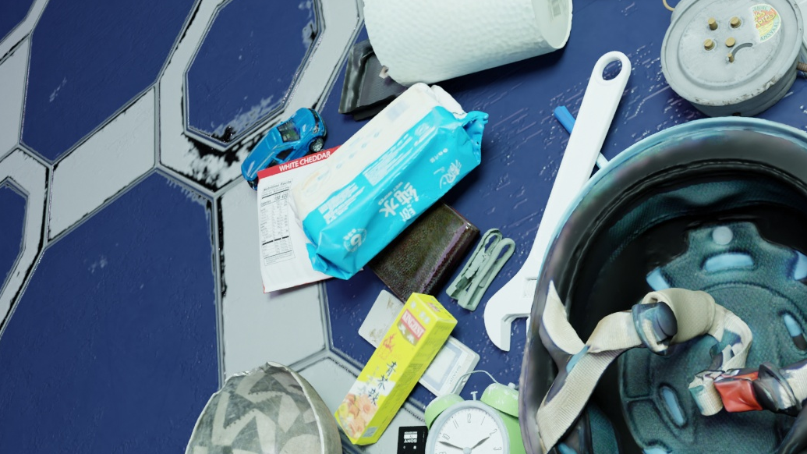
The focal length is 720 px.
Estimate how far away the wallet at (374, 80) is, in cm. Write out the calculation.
Edges: (338, 109), (386, 70)
True size ~ 6.7 cm
Size in pixels = sqrt((386 - 338)**2 + (109 - 70)**2) = 62 px
Distance = focal length * true size / size in pixels = 720 * 6.7 / 62 = 77.8 cm
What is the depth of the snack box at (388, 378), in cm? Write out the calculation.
Edges: (438, 301), (349, 440)
True size ~ 14.9 cm
Size in pixels = sqrt((438 - 349)**2 + (440 - 301)**2) = 165 px
Distance = focal length * true size / size in pixels = 720 * 14.9 / 165 = 65.0 cm
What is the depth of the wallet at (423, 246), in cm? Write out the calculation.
Edges: (389, 289), (465, 218)
True size ~ 10.1 cm
Size in pixels = sqrt((465 - 389)**2 + (289 - 218)**2) = 104 px
Distance = focal length * true size / size in pixels = 720 * 10.1 / 104 = 69.9 cm
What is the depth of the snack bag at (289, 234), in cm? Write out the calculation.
Edges: (297, 159), (290, 288)
True size ~ 14.0 cm
Size in pixels = sqrt((297 - 290)**2 + (288 - 159)**2) = 129 px
Distance = focal length * true size / size in pixels = 720 * 14.0 / 129 = 78.1 cm
